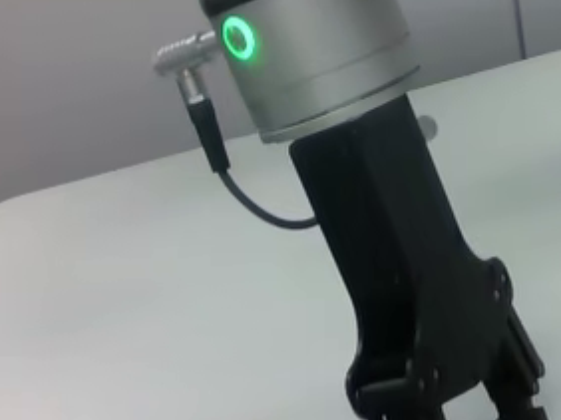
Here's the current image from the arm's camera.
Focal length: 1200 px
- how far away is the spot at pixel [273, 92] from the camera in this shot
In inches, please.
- about 13.7 inches
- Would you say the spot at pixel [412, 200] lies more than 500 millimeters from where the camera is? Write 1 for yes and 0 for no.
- 0
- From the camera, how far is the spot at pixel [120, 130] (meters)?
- about 0.792 meters
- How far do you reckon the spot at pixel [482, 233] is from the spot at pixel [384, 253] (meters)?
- about 0.230 meters
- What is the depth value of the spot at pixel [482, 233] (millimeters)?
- about 579 millimeters
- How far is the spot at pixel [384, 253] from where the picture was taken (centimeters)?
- about 35.9 centimeters
